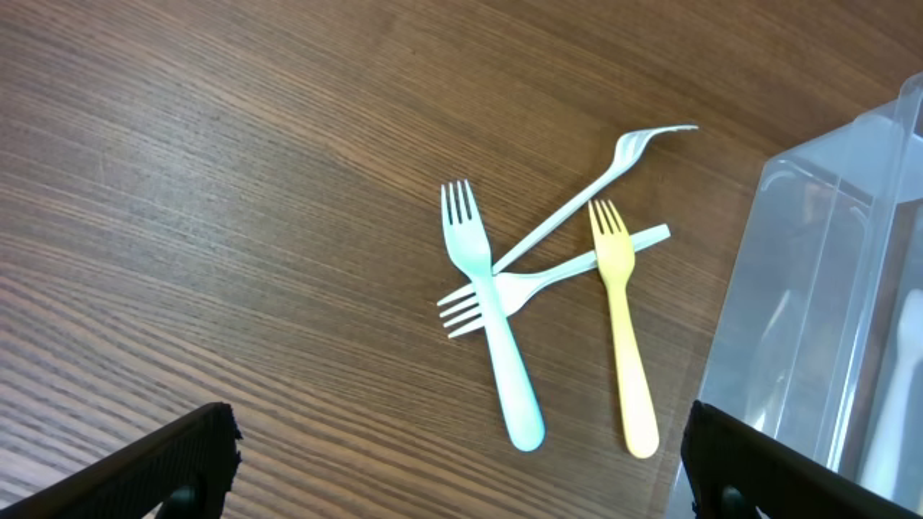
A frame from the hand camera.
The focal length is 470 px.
Is a rightward move in the image the correct choice for getting from the yellow fork at column 610, row 232 to the white fork at column 463, row 228? Format: JSON
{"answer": "no"}
If the yellow fork at column 610, row 232 slid steadily leftward across the picture while the white fork at column 463, row 228 stayed put, would their side-to-side gap shrink at first? Format: JSON
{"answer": "yes"}
